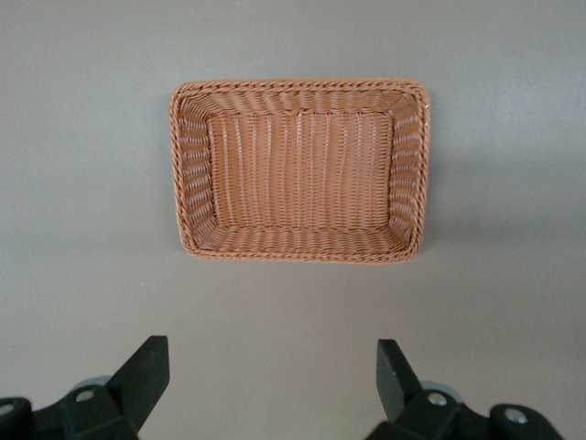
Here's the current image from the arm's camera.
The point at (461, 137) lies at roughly 50.9 cm from the camera.
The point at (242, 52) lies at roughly 50.5 cm from the camera.
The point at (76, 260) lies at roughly 59.8 cm from the camera.
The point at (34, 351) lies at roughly 64.4 cm from the camera.
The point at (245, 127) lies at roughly 52.6 cm from the camera.
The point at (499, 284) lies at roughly 55.3 cm from the camera.
